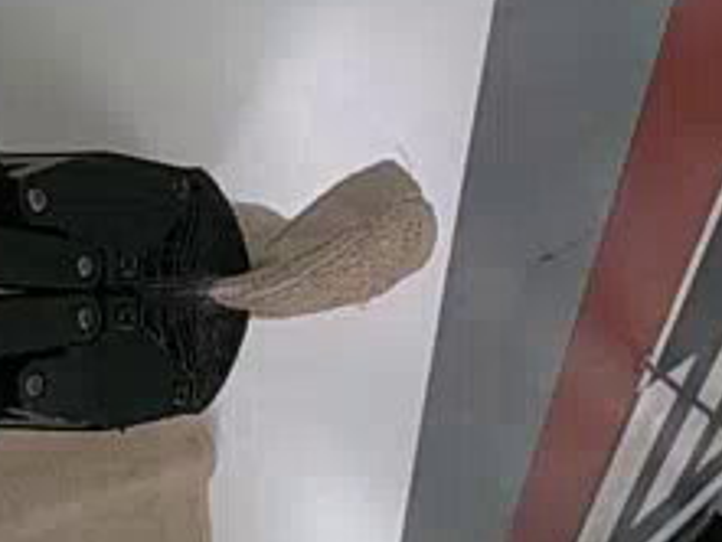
Input: Please report the distance between the lens and the surface at (x=641, y=135). A rough figure will do.
Output: 223 centimetres
Input: What's the difference between how far the surface at (x=429, y=439) is and how far the surface at (x=76, y=462) is from the camera? A rough figure will do.
Output: 202 centimetres
Input: Would you say the surface at (x=560, y=383) or the surface at (x=4, y=448) is farther from the camera?
Output: the surface at (x=560, y=383)
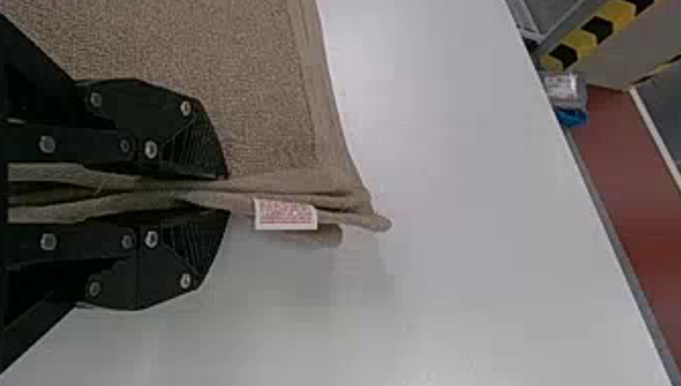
Input: Please report the distance between the lens and the surface at (x=409, y=218). A rough figure will do.
Output: 28 centimetres
Input: What's the difference between how far the surface at (x=336, y=126) is and how far the surface at (x=338, y=267) is from the camera? A rough figure will do.
Output: 4 centimetres
Input: Would you say the surface at (x=470, y=96) or the surface at (x=578, y=78) is farther from the camera?
Output: the surface at (x=578, y=78)
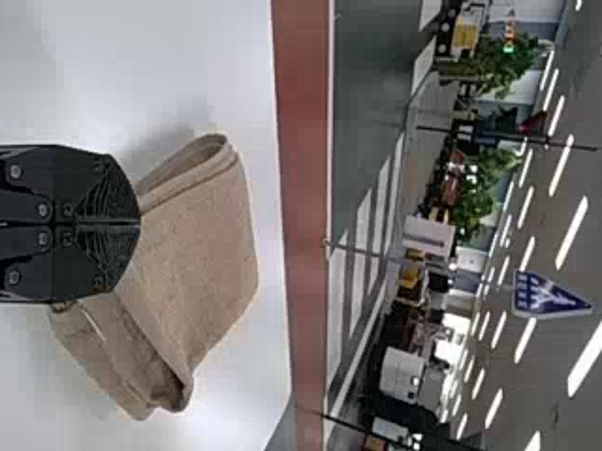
Input: Please report the distance between the lens and the surface at (x=505, y=354). A rough figure will do.
Output: 844 centimetres
Input: What's the difference between how far the surface at (x=486, y=380) is and how far the surface at (x=397, y=83) is from the camera? A rough figure will do.
Output: 386 centimetres
Input: Would you say the surface at (x=437, y=32) or the surface at (x=390, y=106) is farther from the camera?
Output: the surface at (x=437, y=32)
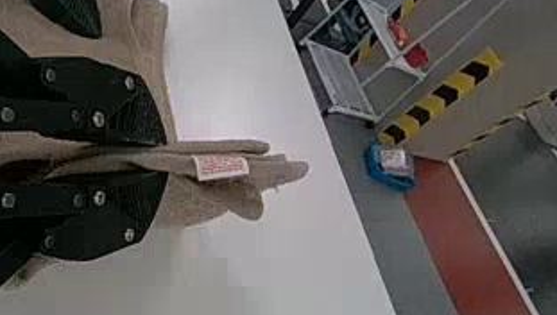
Input: Please report the distance between the lens and the surface at (x=364, y=120). A rough figure will do.
Output: 244 centimetres
Input: What's the difference between how far the surface at (x=529, y=165) is and how far the surface at (x=305, y=278) is from the camera? A rough figure will do.
Output: 396 centimetres
Input: Would you say the surface at (x=169, y=72) or the surface at (x=504, y=138) is farther from the camera?
Output: the surface at (x=504, y=138)
